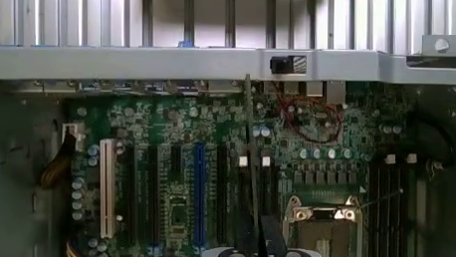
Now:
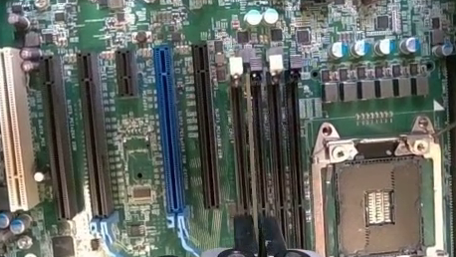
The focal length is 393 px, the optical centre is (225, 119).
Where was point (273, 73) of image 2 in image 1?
[264, 165]
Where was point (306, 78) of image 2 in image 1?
[283, 168]
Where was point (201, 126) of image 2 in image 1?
[218, 192]
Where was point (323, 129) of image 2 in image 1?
[291, 199]
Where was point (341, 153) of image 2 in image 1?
[301, 215]
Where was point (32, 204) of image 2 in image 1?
[113, 234]
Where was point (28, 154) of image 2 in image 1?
[113, 203]
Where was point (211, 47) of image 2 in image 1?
[228, 145]
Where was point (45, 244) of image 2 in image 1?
out of view
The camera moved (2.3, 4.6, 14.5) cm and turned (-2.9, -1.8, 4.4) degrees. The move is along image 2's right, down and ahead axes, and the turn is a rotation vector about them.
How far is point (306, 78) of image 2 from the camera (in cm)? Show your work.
In image 1: (283, 168)
Lens distortion: small
With the camera's turn undone = (283, 168) rotated by (2.9, 1.8, -4.4) degrees = (298, 143)
Parallax in y = 143 − 78 = 65 px
Pixels from centre = 143 − 119 = 24 px
Depth = (focal length × move down − pixels from centre × move ahead) / parallax = (393 × 4.6 − 24 × 14.5) / 65 = (1807.8 − 348) / 65 = 1459.8 / 65 = 22.5 cm
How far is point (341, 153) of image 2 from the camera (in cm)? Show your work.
In image 1: (301, 215)
Lens distortion: small
With the camera's turn undone = (301, 215) rotated by (2.9, 1.8, -4.4) degrees = (319, 188)
Parallax in y = 188 − 153 = 35 px
Pixels from centre = 188 − 119 = 69 px
Depth = (focal length × move down − pixels from centre × move ahead) / parallax = (393 × 4.6 − 69 × 14.5) / 35 = (1807.8 − 1000.5) / 35 = 807.3 / 35 = 23.1 cm
